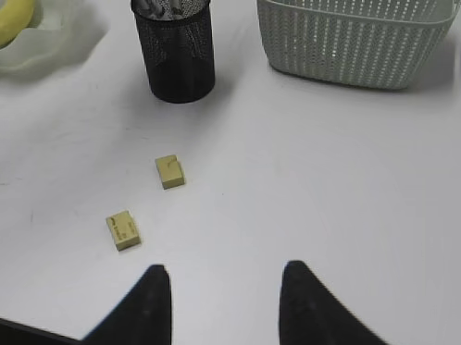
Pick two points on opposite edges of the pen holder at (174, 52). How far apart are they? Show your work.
Actual span ≈ 7.3 cm
Edges: (143, 52), (213, 48)
Apparent span = sqrt((213 - 143)^2 + (52 - 48)^2) = 70 px
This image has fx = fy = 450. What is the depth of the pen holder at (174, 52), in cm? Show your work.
Depth = focal length * actual span / apparent span = 450 * 7.3 / 70 = 46.9 cm
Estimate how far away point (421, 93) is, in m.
0.490
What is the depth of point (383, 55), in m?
0.459
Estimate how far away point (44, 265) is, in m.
0.379
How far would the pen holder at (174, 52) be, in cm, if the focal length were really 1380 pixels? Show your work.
Depth = focal length * actual span / apparent span = 1380 * 7.3 / 70 = 143.9 cm
